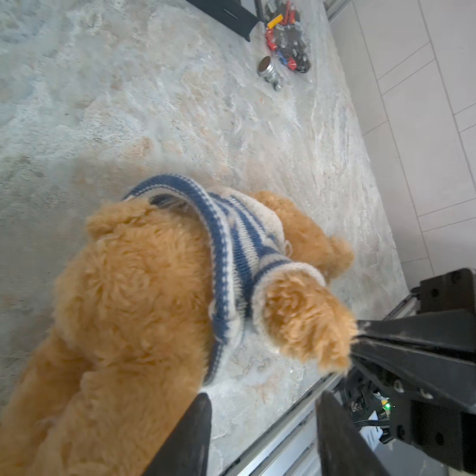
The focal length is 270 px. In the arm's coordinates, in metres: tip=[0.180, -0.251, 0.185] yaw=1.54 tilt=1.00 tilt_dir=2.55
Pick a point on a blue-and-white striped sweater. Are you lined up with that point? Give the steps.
Blue-and-white striped sweater: at (242, 243)
Spot straight below the gripper: (195, 392)
Offset right in the image ≈ 0.017 m
Offset up in the image ≈ 0.073 m
Image right, in the arm's axes = (cos(yaw), sin(yaw)) = (cos(1.54), sin(1.54)) = (0.031, 1.000)
Image up, in the arm's axes = (-sin(yaw), cos(yaw)) = (-1.000, 0.031)
Move = offset right × image right + offset up × image up = 0.017 × (0.031, 1.000) + 0.073 × (-1.000, 0.031) = (-0.072, 0.019) m
Target = tip + move = (0.180, -0.251) + (-0.072, 0.019) = (0.108, -0.232) m
Distance to move = √((-0.072)² + 0.019²) = 0.074 m
Lined up (within 0.02 m)? 0.074 ≥ 0.02, so no
